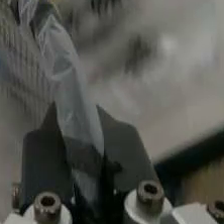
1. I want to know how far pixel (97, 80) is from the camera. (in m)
0.386 m
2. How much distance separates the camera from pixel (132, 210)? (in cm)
9.1 cm
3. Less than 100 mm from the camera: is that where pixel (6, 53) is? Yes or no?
No
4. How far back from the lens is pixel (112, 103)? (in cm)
40.0 cm
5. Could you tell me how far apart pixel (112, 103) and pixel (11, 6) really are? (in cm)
27.4 cm
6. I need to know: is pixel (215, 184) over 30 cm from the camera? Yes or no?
Yes
